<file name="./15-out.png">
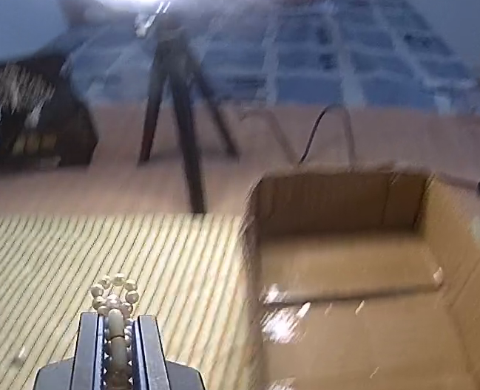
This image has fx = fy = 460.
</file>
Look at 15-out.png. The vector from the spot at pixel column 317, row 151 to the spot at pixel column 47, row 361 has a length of 367 mm.
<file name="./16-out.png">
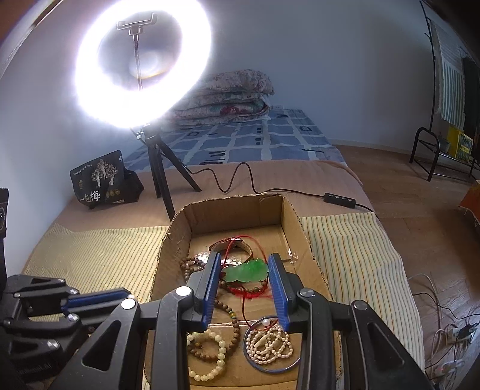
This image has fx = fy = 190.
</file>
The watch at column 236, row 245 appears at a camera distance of 265 mm.
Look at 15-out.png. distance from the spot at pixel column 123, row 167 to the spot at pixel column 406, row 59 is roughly 617 mm
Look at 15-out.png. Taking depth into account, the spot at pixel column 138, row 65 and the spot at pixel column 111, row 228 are 479 mm apart.
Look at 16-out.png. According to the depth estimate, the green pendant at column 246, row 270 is 115 mm from the camera.
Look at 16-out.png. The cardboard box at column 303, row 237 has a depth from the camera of 211 mm.
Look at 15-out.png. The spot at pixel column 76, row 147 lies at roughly 500 mm from the camera.
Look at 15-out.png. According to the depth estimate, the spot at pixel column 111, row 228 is 415 mm from the camera.
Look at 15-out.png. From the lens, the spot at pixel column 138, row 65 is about 805 mm away.
